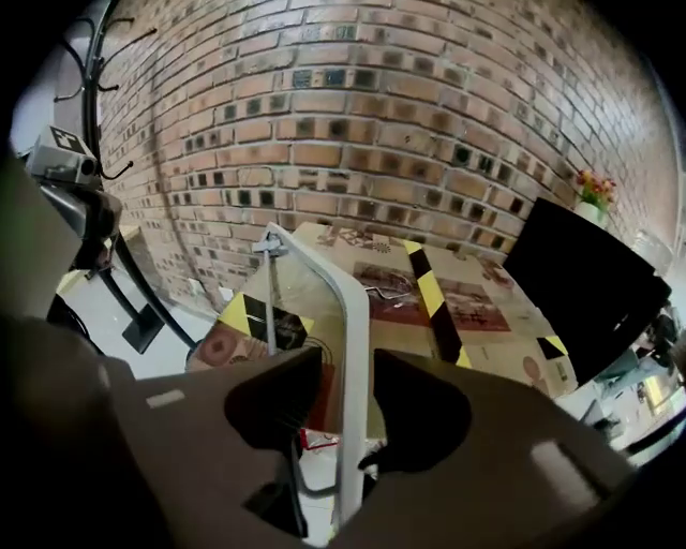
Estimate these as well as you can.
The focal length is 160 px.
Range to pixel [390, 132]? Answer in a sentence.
Pixel [390, 132] appears at a camera distance of 27.9cm.

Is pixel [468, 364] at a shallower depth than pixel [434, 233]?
Yes

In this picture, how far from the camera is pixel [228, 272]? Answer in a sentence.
Pixel [228, 272] is at a depth of 61.7cm.

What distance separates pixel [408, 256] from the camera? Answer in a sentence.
Pixel [408, 256] has a depth from the camera of 34.7cm.

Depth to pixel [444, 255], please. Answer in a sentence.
The camera is separated from pixel [444, 255] by 37.7cm.

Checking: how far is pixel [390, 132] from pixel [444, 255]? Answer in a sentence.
The estimated distance from pixel [444, 255] to pixel [390, 132] is 31.6cm.

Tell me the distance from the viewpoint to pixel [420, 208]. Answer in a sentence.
From where the picture was taken, pixel [420, 208] is about 37.0cm away.

